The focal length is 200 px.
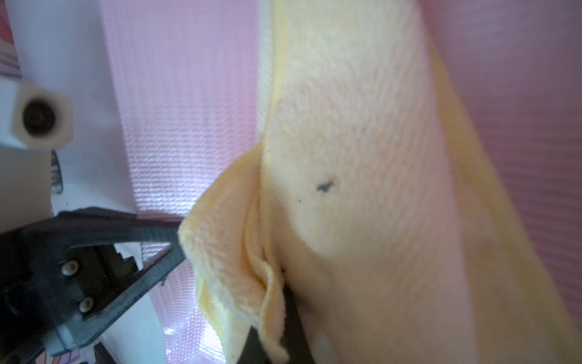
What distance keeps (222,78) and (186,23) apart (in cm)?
3.1

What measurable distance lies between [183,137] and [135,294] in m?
0.10

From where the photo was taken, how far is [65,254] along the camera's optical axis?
11.5cm

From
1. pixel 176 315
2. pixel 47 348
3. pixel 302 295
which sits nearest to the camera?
pixel 302 295

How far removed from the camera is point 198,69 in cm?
9.1

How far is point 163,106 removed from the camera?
0.10 meters

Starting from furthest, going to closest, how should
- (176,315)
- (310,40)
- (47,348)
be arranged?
1. (176,315)
2. (47,348)
3. (310,40)

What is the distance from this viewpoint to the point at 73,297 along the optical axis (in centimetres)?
11.7

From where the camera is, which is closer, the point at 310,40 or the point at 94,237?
the point at 310,40

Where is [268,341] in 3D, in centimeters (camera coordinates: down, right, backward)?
(4.4, -0.5, -6.0)

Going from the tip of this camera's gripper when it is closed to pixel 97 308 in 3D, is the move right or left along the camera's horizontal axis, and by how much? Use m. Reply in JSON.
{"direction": "left", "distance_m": 0.113}

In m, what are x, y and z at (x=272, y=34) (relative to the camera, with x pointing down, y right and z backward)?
(-0.044, -0.004, -0.065)

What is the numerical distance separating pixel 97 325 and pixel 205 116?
0.439ft

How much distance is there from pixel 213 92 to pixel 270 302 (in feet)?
0.27

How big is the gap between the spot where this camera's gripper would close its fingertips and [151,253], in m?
0.10

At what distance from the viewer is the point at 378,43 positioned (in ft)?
0.17

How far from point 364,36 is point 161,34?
0.10 meters

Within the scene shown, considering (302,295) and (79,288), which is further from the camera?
(79,288)

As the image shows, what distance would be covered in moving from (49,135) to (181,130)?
0.264 ft

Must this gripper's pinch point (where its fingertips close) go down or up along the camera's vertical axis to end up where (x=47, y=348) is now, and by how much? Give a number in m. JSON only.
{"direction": "down", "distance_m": 0.038}

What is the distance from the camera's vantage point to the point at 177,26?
0.09m

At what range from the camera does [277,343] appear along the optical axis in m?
0.06

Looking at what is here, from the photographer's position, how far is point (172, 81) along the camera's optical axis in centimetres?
9.8

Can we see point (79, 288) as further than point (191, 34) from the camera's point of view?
Yes

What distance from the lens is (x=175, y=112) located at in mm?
101

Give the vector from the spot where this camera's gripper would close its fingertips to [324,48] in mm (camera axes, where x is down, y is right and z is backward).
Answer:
(-86, 11, 38)

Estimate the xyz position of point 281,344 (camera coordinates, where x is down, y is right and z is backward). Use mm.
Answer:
(45, -1, -60)
